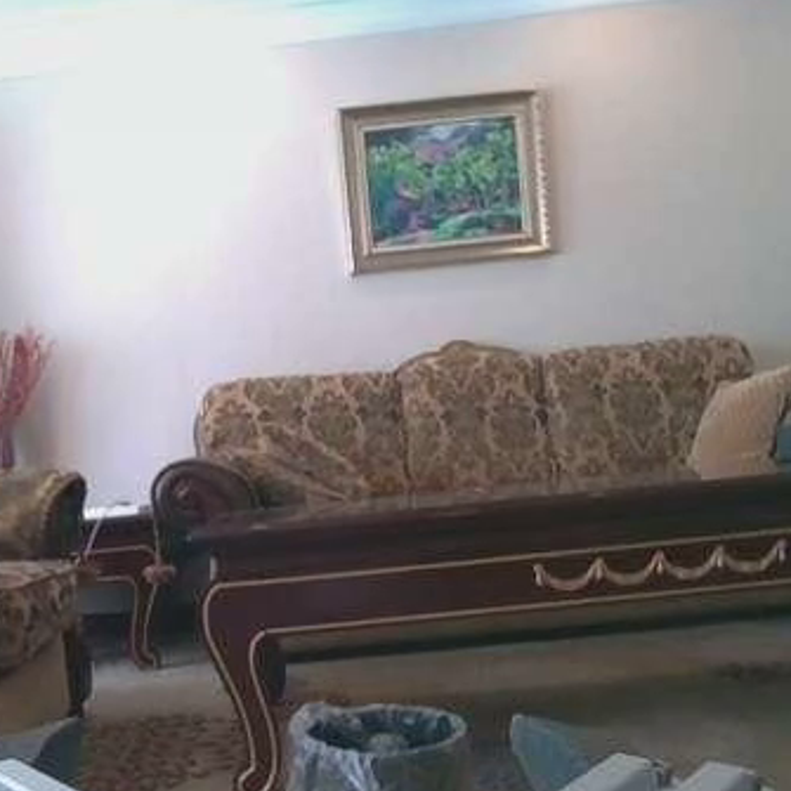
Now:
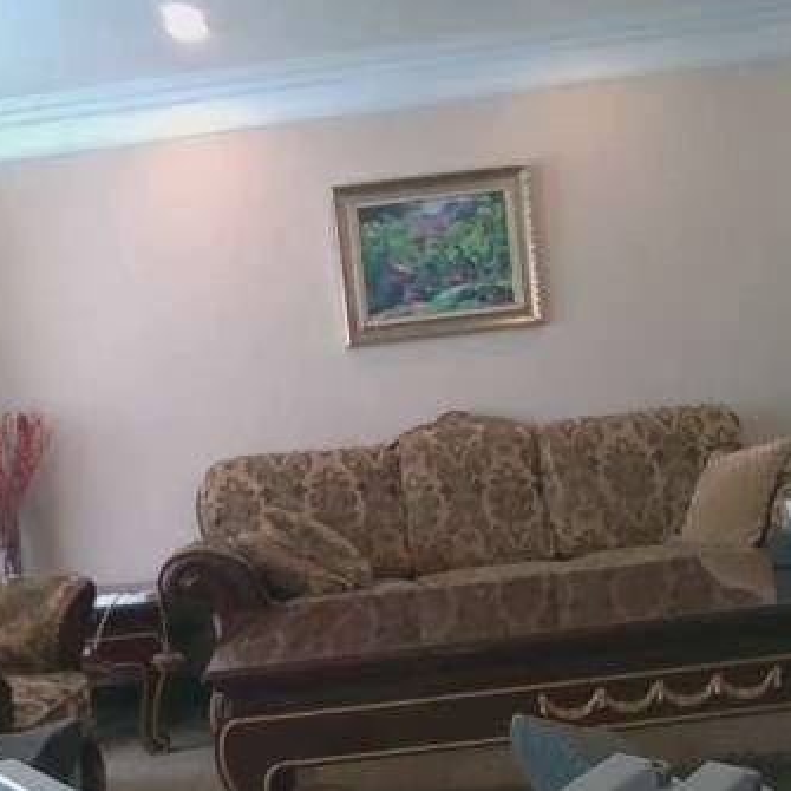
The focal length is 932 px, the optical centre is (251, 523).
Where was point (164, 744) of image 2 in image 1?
[154, 660]
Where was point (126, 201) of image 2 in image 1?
[129, 121]
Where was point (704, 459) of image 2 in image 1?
[712, 389]
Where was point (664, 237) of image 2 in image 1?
[677, 167]
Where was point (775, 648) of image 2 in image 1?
[782, 524]
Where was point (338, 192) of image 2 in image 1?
[346, 115]
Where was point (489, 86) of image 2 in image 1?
[502, 8]
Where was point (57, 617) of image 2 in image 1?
[45, 505]
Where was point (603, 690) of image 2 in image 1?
[601, 561]
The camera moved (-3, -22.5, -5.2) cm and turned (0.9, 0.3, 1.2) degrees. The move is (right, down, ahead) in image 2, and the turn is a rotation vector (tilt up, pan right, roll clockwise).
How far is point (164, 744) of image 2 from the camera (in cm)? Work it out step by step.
In image 1: (154, 660)
Lens distortion: small
Corrected for the turn = (154, 660) rotated by (-0.9, -0.3, -1.2) degrees = (152, 677)
Parallax in y = 677 - 744 = -67 px
Pixels from centre = 677 - 523 = 154 px
Depth = (focal length * move down - pixels from centre * move ahead) / parallax = (932 * (-22.5) - 154 * (-5.2)) / (-67) = (-20970 - (-800.8)) / (-67) = -20169.2 / (-67) = 301.0 cm
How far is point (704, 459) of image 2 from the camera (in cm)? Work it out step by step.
In image 1: (712, 389)
Lens distortion: small
Corrected for the turn = (712, 389) rotated by (-0.9, -0.3, -1.2) degrees = (702, 395)
Parallax in y = 395 - 459 = -64 px
Pixels from centre = 395 - 523 = -128 px
Depth = (focal length * move down - pixels from centre * move ahead) / parallax = (932 * (-22.5) - (-128) * (-5.2)) / (-64) = (-20970 - 665.6) / (-64) = -21635.6 / (-64) = 338.1 cm
